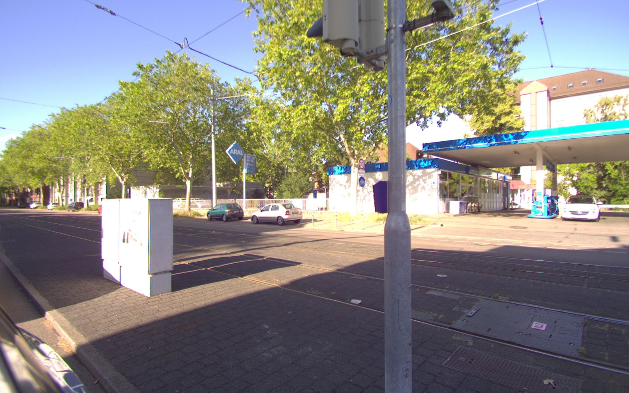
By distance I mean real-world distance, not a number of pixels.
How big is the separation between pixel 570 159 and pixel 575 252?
24.1 m

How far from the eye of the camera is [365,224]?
19.9 metres

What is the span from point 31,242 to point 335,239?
10.9 metres

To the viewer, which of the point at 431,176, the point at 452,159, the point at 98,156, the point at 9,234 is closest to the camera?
the point at 9,234

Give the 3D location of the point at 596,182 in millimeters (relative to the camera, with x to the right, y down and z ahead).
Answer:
(37229, -1677, 42464)

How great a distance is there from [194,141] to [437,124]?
23588mm

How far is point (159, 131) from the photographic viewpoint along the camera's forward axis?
98.1ft

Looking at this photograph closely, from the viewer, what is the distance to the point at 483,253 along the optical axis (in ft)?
27.3

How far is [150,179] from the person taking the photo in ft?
225

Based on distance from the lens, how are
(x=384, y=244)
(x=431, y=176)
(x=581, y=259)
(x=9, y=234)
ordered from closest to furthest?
(x=581, y=259) → (x=384, y=244) → (x=9, y=234) → (x=431, y=176)

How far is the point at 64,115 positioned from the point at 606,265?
2506 inches

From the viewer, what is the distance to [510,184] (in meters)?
41.3

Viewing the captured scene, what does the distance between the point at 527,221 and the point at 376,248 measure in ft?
46.2

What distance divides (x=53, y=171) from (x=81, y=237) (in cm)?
5789

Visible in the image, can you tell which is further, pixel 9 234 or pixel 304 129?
pixel 304 129

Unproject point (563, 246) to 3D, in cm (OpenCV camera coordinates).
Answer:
(807, 159, 1040)

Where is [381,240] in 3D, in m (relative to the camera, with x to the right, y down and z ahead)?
(2.59, 1.57, 11.68)

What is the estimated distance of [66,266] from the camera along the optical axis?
23.5ft

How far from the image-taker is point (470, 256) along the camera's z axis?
7.76 metres

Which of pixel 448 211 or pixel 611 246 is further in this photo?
pixel 448 211

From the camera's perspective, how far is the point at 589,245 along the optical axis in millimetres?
10897

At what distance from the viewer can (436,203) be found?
2273 centimetres

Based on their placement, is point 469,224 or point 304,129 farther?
point 304,129
